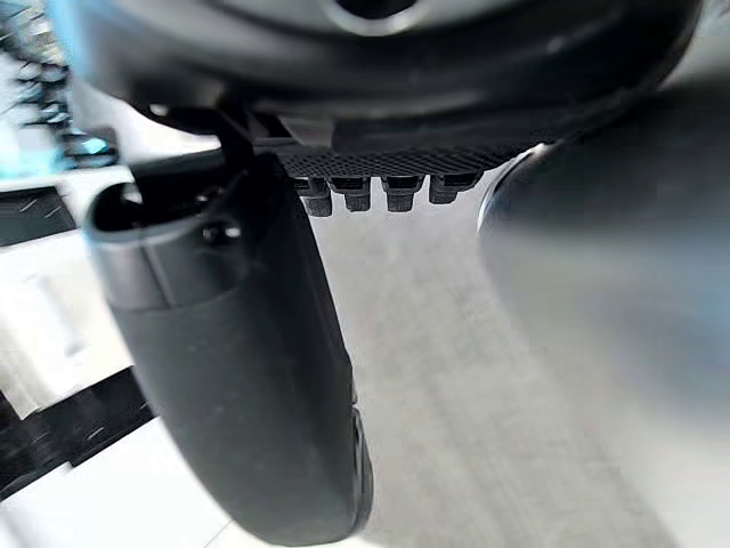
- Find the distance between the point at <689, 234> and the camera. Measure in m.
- The camera sees the point at <689, 234> at a depth of 0.11 metres.
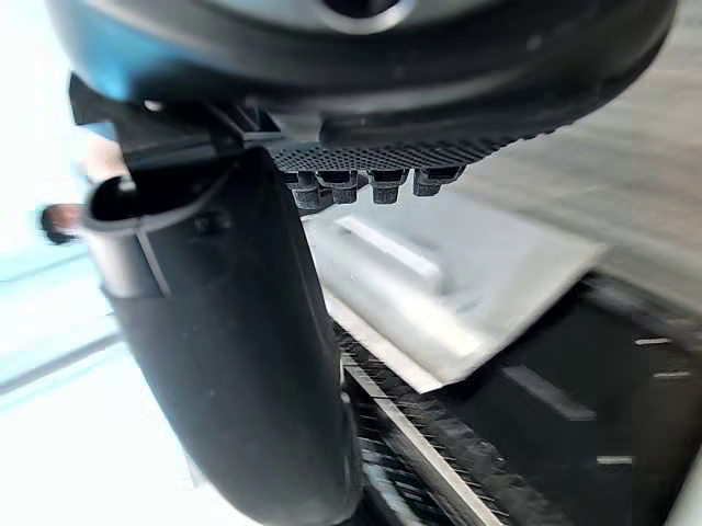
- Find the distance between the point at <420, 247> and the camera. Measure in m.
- The camera sees the point at <420, 247> at a depth of 0.34 metres.
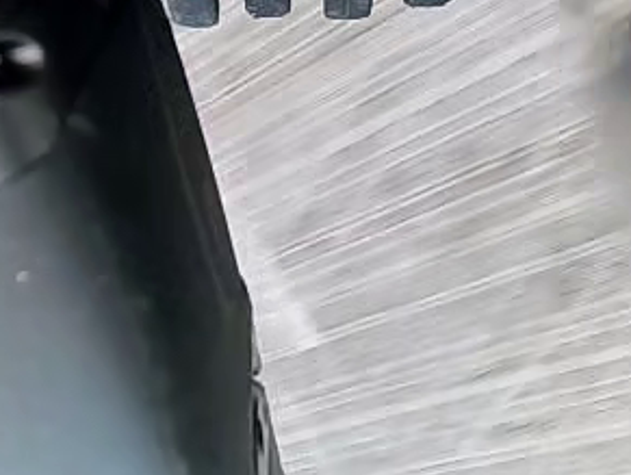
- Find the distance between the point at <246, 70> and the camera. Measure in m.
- The camera sees the point at <246, 70> at a depth of 0.65 metres.
